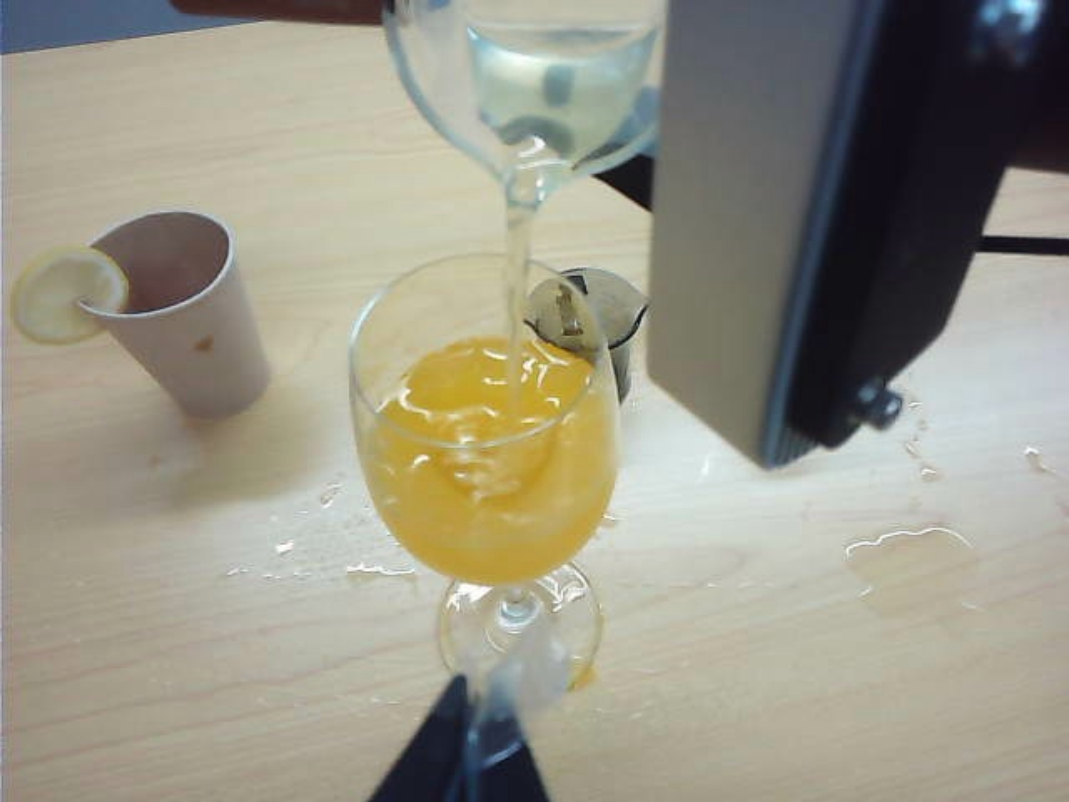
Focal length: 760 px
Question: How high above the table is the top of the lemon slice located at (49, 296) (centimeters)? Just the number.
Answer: 11.3

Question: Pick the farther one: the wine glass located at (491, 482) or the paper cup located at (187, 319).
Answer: paper cup

